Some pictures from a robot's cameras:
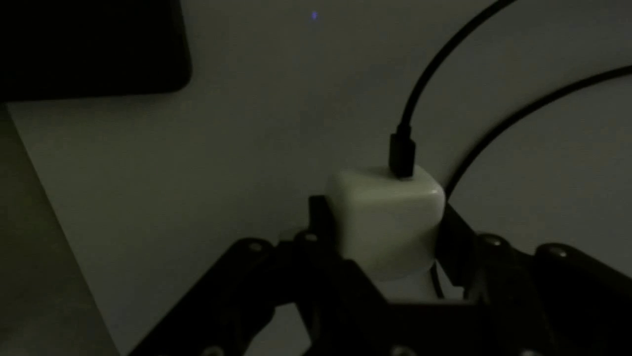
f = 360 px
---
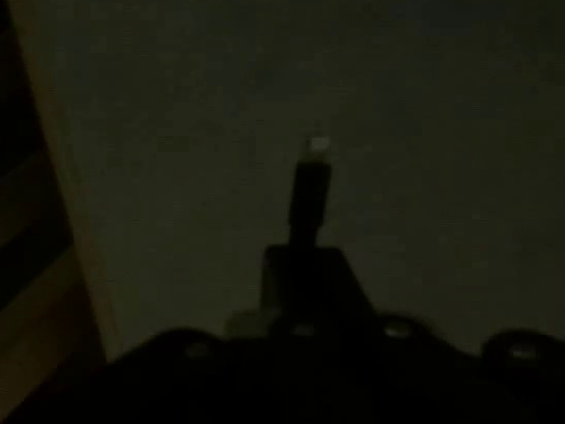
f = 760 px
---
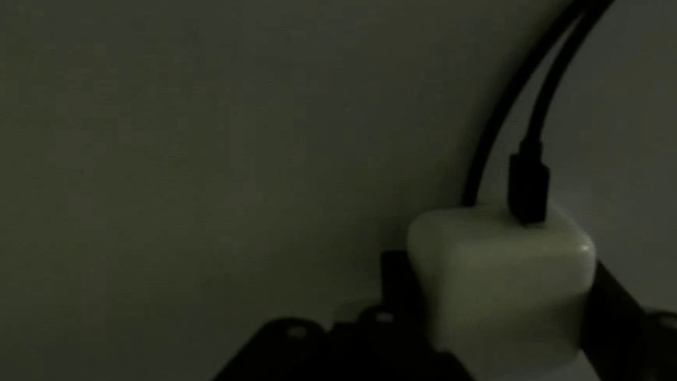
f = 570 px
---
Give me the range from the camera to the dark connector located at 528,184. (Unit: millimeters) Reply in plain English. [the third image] Relative to the camera, the dark connector located at 528,184 sits at a depth of 136 millimeters.
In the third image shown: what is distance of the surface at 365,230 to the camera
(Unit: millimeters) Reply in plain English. The distance from the camera to the surface at 365,230 is 167 millimeters.
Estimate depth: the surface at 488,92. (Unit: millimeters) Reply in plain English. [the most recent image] The surface at 488,92 is at a depth of 149 millimeters.
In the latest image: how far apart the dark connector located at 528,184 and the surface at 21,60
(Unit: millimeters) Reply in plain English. The dark connector located at 528,184 and the surface at 21,60 are 131 millimeters apart.
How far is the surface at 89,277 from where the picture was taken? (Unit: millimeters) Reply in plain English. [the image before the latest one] The surface at 89,277 sits 259 millimeters from the camera.
